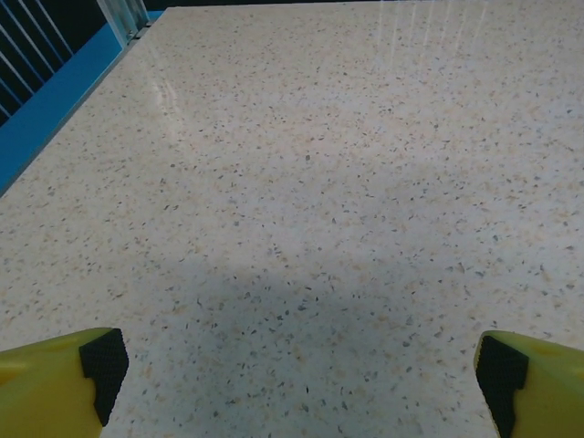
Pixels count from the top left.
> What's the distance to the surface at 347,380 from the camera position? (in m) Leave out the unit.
0.161
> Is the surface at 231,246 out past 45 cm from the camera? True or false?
False
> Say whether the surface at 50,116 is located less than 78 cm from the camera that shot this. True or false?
True
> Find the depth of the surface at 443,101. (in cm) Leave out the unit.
27.0
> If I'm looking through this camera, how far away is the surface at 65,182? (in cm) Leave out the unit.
26.5
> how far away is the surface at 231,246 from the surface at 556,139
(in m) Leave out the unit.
0.224
